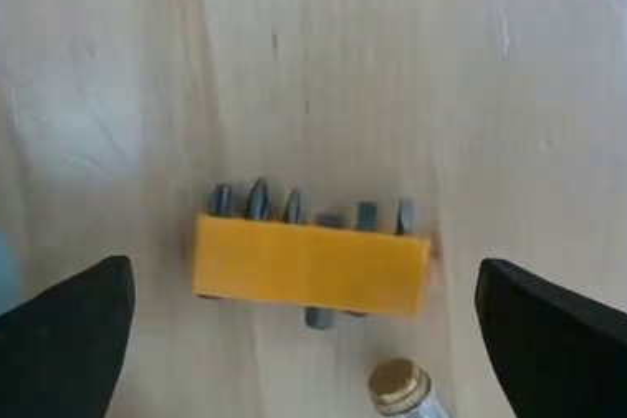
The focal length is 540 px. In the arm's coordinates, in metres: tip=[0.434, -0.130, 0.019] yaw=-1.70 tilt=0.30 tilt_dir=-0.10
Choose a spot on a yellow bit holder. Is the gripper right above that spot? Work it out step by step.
Yellow bit holder: pixel (310, 261)
Going straight down, the gripper lands at: (319, 282)
Offset right in the image ≈ -0.003 m
Offset up in the image ≈ 0.005 m
Image right, in the arm's axes = (cos(yaw), sin(yaw)) = (cos(-1.70), sin(-1.70)) = (-0.129, -0.992)
Image up, in the arm's axes = (-sin(yaw), cos(yaw)) = (0.992, -0.129)
Move = offset right × image right + offset up × image up = -0.003 × (-0.129, -0.992) + 0.005 × (0.992, -0.129) = (0.005, 0.002) m
Target = tip + move = (0.434, -0.130) + (0.005, 0.002) = (0.439, -0.128) m
Length of the move = √(0.005² + 0.002²) = 0.005 m
Lined up (within 0.02 m)? 0.005 < 0.02, so yes
